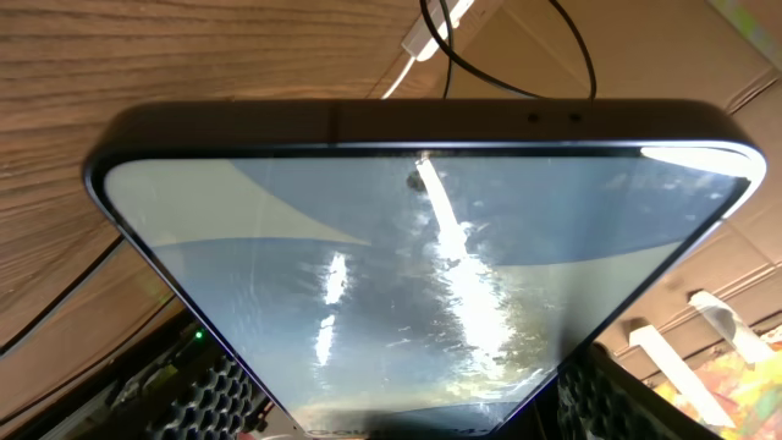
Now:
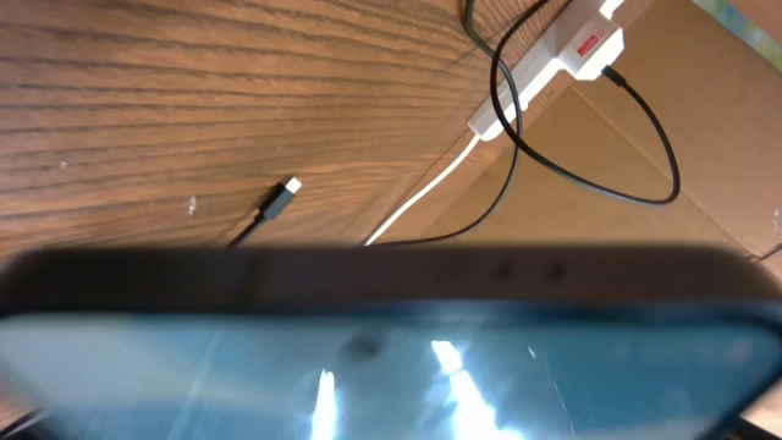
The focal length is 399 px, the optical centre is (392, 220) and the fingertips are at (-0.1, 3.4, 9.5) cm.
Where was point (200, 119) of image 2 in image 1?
[128, 31]
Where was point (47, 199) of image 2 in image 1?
out of view
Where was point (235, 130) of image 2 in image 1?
[166, 45]
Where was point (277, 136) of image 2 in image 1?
[211, 53]
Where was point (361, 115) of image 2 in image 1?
[294, 32]
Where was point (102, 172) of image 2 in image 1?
[29, 90]
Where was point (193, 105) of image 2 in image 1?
[118, 15]
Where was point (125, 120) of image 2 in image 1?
[47, 29]
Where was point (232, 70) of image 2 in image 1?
out of view
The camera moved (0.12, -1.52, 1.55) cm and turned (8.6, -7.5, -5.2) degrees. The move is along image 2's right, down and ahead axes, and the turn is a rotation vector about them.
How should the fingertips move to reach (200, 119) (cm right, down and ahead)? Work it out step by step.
Match in image 1: (128, 31)
Lens distortion: small
With the camera's turn undone = (128, 31) rotated by (-8.6, 7.5, 5.2) degrees = (223, 92)
Disparity in y = 92 - 119 = -27 px
Pixels from centre = 92 - 220 = -128 px
Depth = (focal length · move down - pixels from centre · move ahead) / disparity = (399 · (-1.52) - (-128) · 1.55) / (-27) = (-606.48 - (-198.4)) / (-27) = -408.08 / (-27) = 15.1 cm
Right of the camera = (x - centre x) · depth / focal length = (200 - 392) · 15.1 / 399 = -7.3 cm
Down from the camera = (y - centre y) · depth / focal length = (119 - 220) · 15.1 / 399 = -3.8 cm
Offset = (right, down, depth) - fingertips = (-7.3, -3.8, 15.1) - (-0.1, 3.4, 9.5) = (-7.2, -7.2, 5.6) cm
Between the fingers? no
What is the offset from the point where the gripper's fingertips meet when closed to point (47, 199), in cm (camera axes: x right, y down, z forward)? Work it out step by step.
Match in image 1: out of view, so can't triangulate
Depth ≈ 12.4 cm
Right of the camera ≈ -10.9 cm
Down from the camera ≈ -0.7 cm
Offset = (right, down, depth) - fingertips = (-10.9, -0.7, 12.4) - (-0.1, 3.4, 9.5) = (-10.8, -4.1, 2.9) cm
Between the fingers? no
